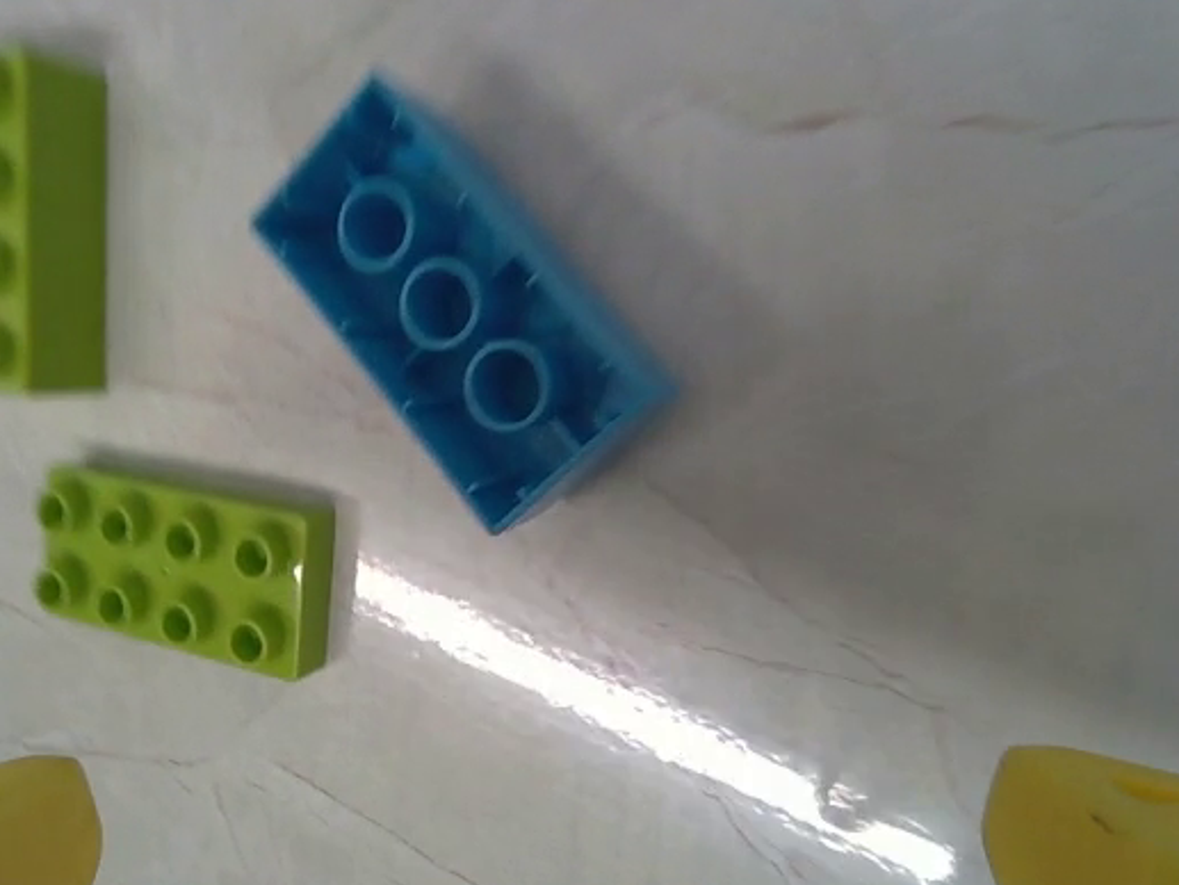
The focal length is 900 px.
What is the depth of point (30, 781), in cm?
8.3
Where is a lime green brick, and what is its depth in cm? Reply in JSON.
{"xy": [3, 167], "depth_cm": 16.3}
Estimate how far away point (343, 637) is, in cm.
17.0
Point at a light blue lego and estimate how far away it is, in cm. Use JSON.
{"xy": [516, 377], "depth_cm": 13.5}
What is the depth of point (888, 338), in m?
0.131
